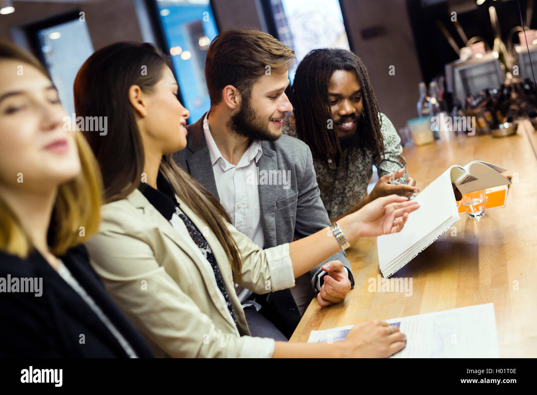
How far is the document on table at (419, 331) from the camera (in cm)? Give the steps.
Edge pixels: (309, 333), (496, 332)
Physical span ≈ 29.6 cm
Span in pixels = sqrt((496 - 309)^2 + (333 - 332)^2) = 187 px
Focal length ≈ 480 px
Distance from the camera = focal length * physical span / span in pixels = 480 * 29.6 / 187 = 76.0 cm
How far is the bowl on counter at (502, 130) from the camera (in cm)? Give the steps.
Edge pixels: (490, 132), (517, 127)
Physical span ≈ 11.5 cm
Span in pixels = sqrt((517 - 490)^2 + (132 - 127)^2) = 27 px
Distance from the camera = focal length * physical span / span in pixels = 480 * 11.5 / 27 = 204.4 cm
